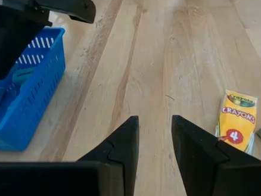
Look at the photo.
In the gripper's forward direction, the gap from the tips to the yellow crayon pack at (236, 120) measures 78 mm.
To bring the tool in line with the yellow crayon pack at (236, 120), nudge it right.
